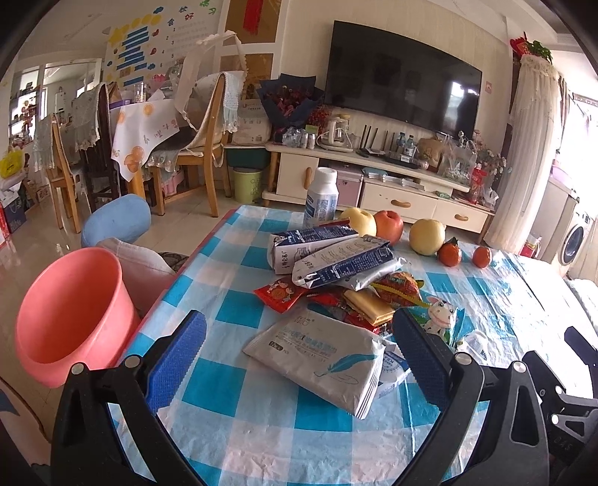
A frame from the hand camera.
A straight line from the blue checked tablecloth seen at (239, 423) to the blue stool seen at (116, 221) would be 0.577 metres long.
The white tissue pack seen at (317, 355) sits 0.213 metres from the camera.
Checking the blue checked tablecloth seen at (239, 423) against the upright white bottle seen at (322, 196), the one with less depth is the blue checked tablecloth.
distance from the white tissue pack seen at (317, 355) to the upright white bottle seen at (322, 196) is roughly 0.268 metres
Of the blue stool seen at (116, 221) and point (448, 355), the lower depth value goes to point (448, 355).
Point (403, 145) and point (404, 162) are 0.178 metres apart.
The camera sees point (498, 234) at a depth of 1.344 metres.
